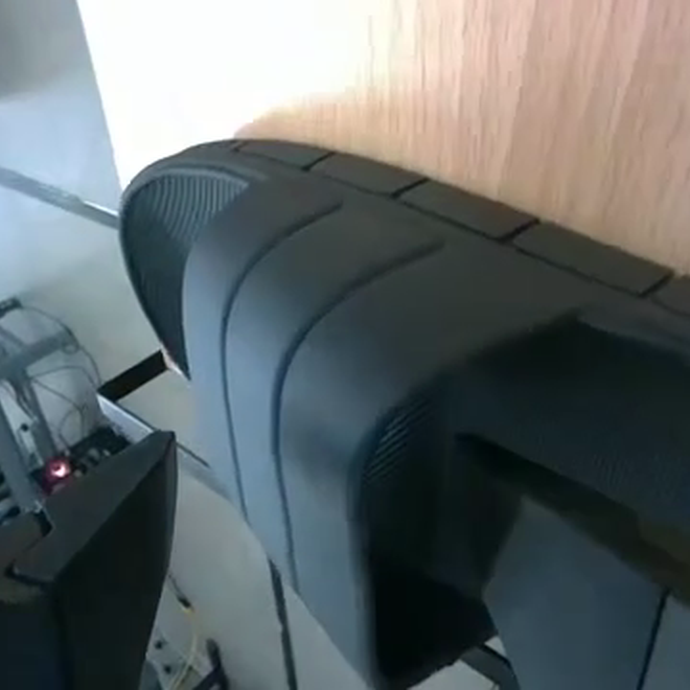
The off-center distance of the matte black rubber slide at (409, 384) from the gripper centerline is 0.01 m right.
